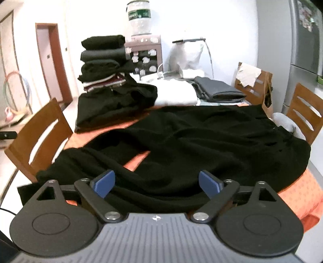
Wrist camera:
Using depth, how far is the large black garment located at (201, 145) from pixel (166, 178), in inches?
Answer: About 5 inches.
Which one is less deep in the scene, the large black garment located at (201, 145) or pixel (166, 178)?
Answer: Pixel (166, 178).
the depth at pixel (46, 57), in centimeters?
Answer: About 247 centimeters.
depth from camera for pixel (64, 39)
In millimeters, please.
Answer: About 2382 millimeters.
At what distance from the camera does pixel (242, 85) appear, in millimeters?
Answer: About 1185 millimeters.
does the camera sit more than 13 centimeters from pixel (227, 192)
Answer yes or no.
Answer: No.
